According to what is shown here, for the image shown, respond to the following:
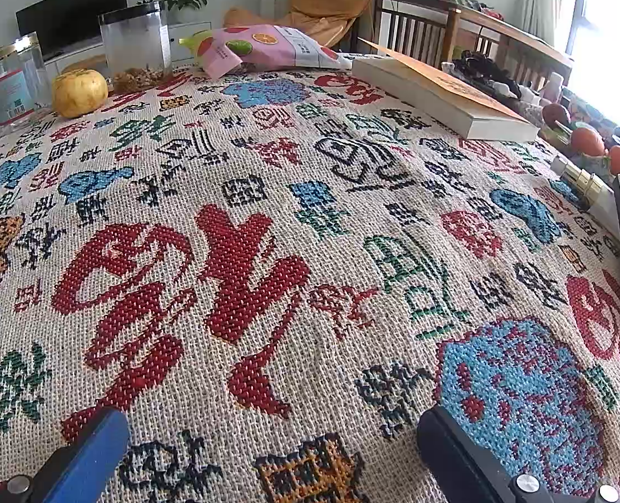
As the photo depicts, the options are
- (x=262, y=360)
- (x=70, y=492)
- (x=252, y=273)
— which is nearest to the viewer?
(x=70, y=492)

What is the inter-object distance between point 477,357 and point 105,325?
0.157 meters

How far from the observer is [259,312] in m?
0.134

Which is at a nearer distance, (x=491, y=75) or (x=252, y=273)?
(x=252, y=273)

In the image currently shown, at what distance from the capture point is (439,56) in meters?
1.580

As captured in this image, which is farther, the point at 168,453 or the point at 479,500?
the point at 168,453

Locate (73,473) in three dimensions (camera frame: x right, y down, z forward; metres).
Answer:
(-0.058, 0.053, 0.056)

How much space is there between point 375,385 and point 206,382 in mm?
61

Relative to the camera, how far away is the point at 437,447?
0.281 feet

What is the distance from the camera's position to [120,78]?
34.7 centimetres

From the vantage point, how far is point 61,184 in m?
0.202

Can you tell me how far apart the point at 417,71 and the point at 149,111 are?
27.7cm

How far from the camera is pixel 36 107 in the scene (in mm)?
316

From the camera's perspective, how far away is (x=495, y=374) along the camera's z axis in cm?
12.1

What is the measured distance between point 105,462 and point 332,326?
0.095m

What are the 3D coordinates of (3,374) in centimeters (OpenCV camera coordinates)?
(-13.4, 4.7, 9.7)

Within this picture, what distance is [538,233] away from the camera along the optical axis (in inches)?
7.83

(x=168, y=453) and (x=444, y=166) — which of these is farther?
(x=444, y=166)

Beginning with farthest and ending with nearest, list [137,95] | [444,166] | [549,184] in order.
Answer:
[137,95], [549,184], [444,166]

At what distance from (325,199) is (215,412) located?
0.131m

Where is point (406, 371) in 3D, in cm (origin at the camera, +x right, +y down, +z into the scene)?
(3.7, 4.3, 11.9)

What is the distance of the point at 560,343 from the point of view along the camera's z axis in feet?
0.439

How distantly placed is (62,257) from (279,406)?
13.8cm
